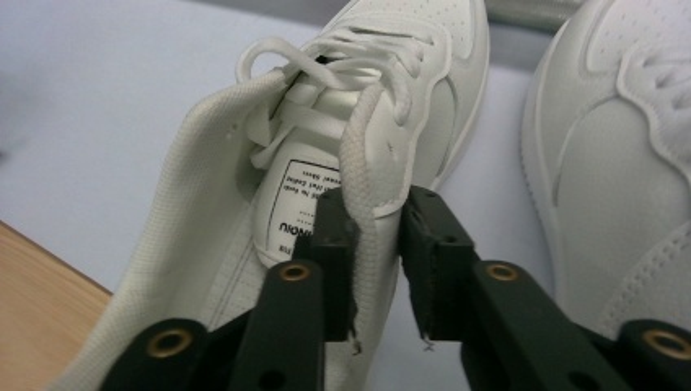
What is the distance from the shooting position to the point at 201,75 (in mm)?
264

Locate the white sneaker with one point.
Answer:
(325, 183)

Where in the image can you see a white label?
(297,210)

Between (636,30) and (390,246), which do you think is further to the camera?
(636,30)

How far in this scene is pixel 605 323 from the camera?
106 mm

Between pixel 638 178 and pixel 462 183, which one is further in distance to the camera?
pixel 462 183

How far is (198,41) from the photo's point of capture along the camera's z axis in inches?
11.17

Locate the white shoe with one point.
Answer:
(341, 155)

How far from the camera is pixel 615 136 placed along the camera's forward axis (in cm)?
12.3

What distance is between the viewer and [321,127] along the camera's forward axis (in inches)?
4.83

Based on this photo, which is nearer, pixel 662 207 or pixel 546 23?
pixel 662 207

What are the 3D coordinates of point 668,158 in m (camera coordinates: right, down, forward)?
(0.096, -0.011, 0.104)

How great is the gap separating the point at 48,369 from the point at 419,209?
23.5 centimetres

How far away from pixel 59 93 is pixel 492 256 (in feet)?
1.10

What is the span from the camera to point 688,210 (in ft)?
0.32

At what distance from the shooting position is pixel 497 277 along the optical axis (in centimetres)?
6.8

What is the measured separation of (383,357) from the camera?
0.526 ft

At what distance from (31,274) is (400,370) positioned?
0.785 ft

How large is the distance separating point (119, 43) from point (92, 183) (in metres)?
0.14

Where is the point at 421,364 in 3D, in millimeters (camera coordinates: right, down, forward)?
(34, 75, 157)
